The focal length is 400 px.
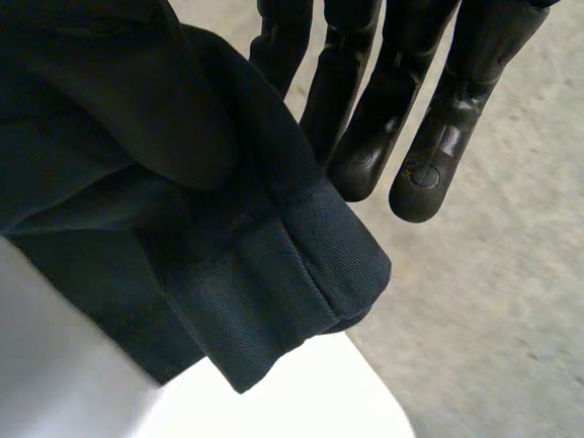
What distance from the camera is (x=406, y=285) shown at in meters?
0.595

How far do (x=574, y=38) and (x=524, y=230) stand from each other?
0.249 meters

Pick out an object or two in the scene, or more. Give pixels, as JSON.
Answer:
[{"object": "stitched hem", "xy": [277, 275]}]

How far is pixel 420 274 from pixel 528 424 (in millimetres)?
287

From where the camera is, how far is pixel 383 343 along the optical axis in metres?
0.622

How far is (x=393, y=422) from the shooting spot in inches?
23.36

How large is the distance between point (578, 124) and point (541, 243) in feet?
0.530

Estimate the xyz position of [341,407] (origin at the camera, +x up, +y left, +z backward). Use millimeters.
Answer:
(-237, -63, -506)

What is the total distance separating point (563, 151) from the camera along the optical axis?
0.515m

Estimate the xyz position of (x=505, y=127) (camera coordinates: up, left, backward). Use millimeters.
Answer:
(121, -283, -522)

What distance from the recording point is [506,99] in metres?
0.514

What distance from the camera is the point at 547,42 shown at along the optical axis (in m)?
0.491

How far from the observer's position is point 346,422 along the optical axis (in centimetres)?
49.5

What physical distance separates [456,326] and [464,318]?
0.016 m

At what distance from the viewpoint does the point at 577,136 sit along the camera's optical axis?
50.8 centimetres
